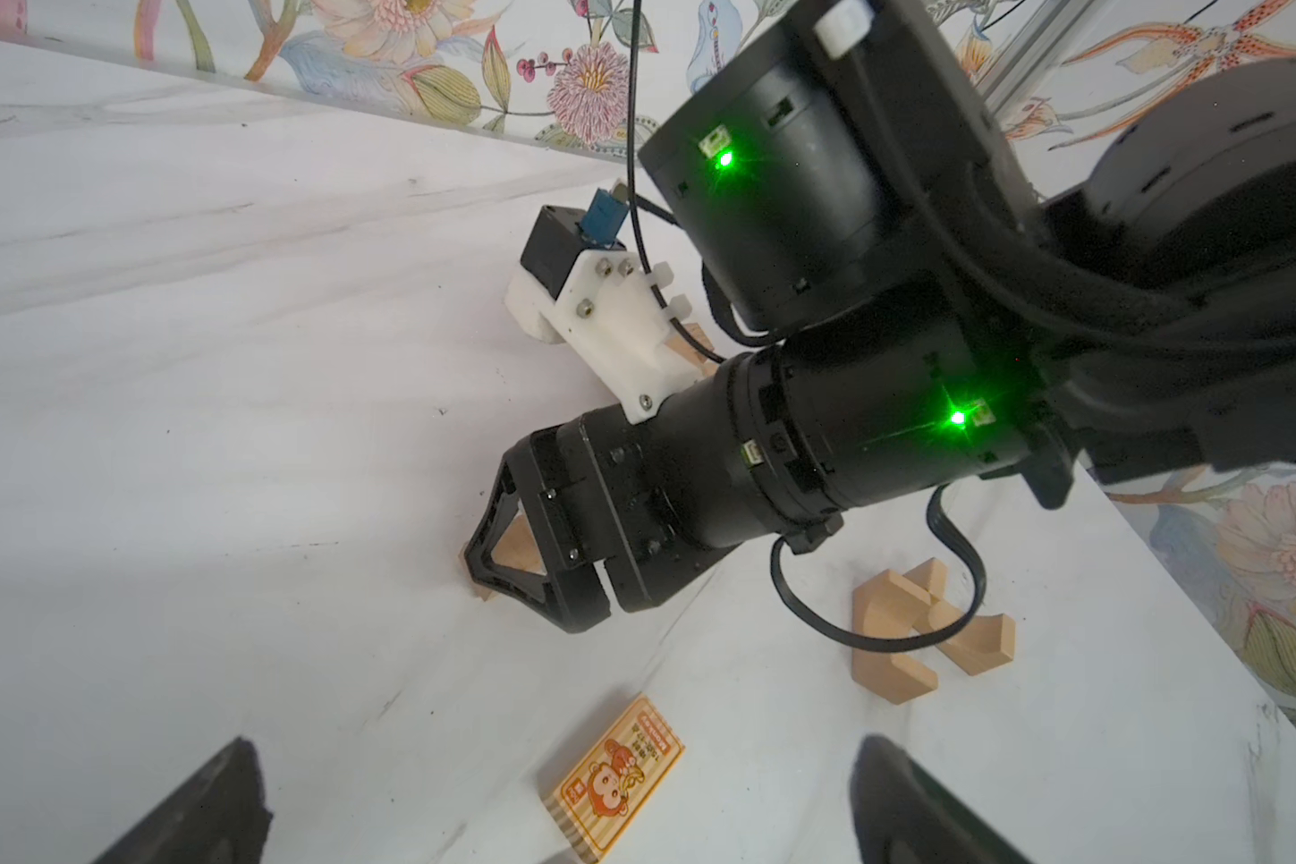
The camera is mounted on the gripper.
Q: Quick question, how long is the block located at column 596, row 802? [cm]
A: Roughly 6.0 centimeters
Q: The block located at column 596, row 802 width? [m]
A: Roughly 0.029 meters
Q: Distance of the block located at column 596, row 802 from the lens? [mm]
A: Roughly 240 millimeters
